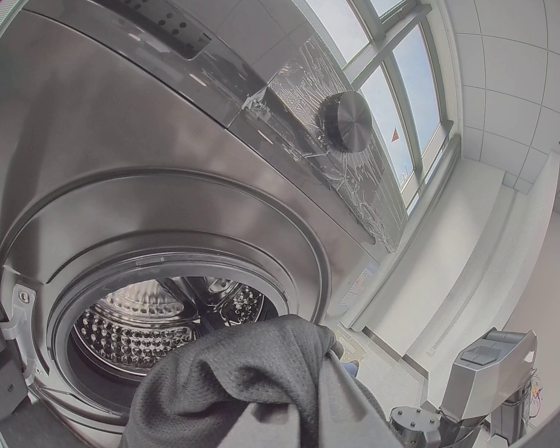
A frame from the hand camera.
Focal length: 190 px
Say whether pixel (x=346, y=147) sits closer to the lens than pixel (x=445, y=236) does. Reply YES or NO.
YES.
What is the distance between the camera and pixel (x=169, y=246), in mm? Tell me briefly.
148 mm from the camera.
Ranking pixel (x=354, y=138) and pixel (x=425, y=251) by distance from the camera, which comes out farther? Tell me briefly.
I think pixel (x=425, y=251).
